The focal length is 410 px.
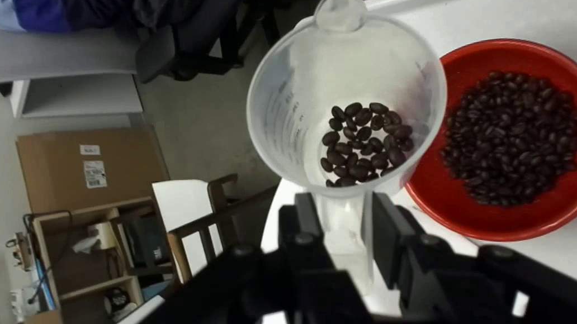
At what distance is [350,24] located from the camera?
183 mm

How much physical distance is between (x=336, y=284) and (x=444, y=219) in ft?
1.01

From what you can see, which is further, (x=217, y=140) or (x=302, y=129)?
(x=217, y=140)

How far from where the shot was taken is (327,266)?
0.11 m

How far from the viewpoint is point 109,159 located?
2255 mm

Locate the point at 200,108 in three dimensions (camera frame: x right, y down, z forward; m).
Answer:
(-0.455, -0.277, 2.112)

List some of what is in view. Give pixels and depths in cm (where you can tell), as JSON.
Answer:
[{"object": "clear jar", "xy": [286, 109]}, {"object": "red bowl", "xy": [515, 233], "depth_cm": 33.8}]

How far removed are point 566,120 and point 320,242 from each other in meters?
0.30

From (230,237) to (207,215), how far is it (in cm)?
9.6

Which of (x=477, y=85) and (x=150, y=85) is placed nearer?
(x=477, y=85)

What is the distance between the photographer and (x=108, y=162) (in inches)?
88.35

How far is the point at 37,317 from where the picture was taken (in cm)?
150.7

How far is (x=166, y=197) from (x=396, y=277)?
1.51 m

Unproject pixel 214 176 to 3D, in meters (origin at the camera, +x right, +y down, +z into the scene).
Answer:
(-0.380, 0.074, 2.092)

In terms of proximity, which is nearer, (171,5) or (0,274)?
(171,5)

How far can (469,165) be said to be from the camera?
1.307 ft

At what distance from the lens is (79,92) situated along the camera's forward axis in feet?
7.79

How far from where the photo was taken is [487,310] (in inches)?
3.67
